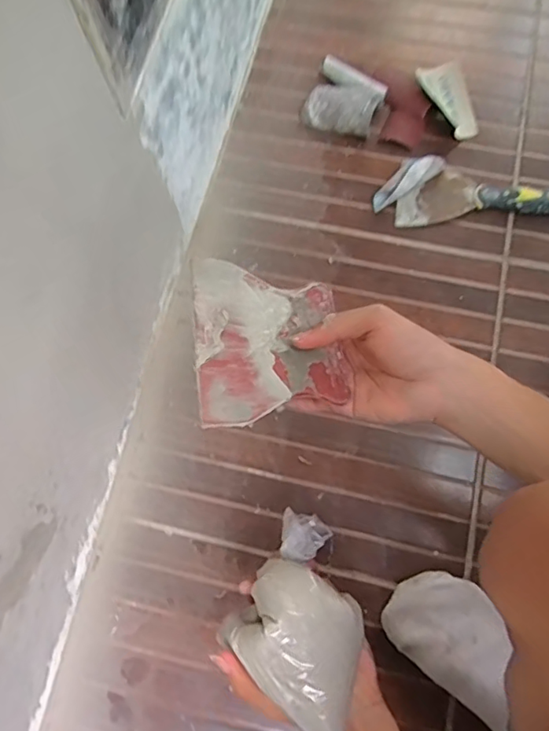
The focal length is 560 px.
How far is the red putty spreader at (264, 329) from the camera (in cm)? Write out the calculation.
Endpoints: (226, 261), (226, 427)
Real size ~ 11.6 cm
Size in the image = 427 - 261 = 166 px
Distance from the camera = focal length * real size / size in the image = 560 * 11.6 / 166 = 39.1 cm
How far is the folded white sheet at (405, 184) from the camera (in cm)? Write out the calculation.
Endpoints: (371, 206), (444, 159)
Real size ~ 10.9 cm
Size in the image = sqrt((444 - 371)**2 + (206 - 159)**2) = 87 px
Distance from the camera = focal length * real size / size in the image = 560 * 10.9 / 87 = 70.2 cm
